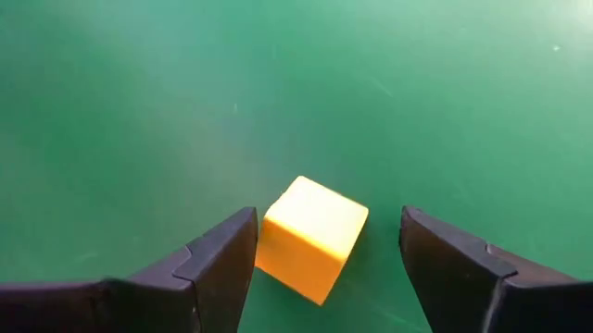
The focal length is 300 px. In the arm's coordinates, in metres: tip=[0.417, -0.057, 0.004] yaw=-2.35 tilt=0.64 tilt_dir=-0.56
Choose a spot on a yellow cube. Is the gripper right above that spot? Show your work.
Yellow cube: at (310, 238)
Where the gripper would land: (331, 219)
Error right in the image: about -0.006 m
Error up in the image: about -0.007 m
Image right, in the arm's axes = (cos(yaw), sin(yaw)) = (cos(-2.35), sin(-2.35)) = (-0.703, -0.711)
Image up, in the arm's axes = (-sin(yaw), cos(yaw)) = (0.711, -0.703)
Move = error right * image right + error up * image up = -0.006 * (-0.703, -0.711) + (-0.007) * (0.711, -0.703) = (-0.001, 0.009) m
Goal = tip + move = (0.417, -0.057) + (-0.001, 0.009) = (0.416, -0.048) m
Length of the move = sqrt((-0.001)^2 + 0.009^2) = 0.009 m
Lined up (within 0.02 m)? 0.009 < 0.02, so yes
